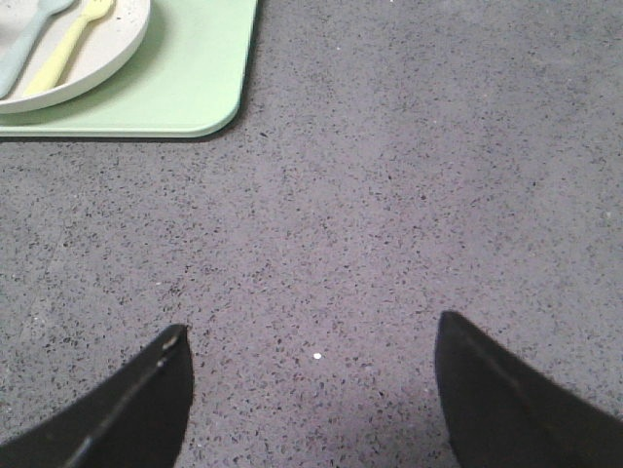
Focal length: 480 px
The speckled cream-pink plate at (108,44) appears at a camera distance of 16.5 in.
The depth of the tray at (186,88) is 15.1 in.
The camera sees the yellow fork at (67,44) at a depth of 16.2 in.
The direct distance between the tray at (186,88) and the yellow fork at (67,44) works out to 4.8 in.
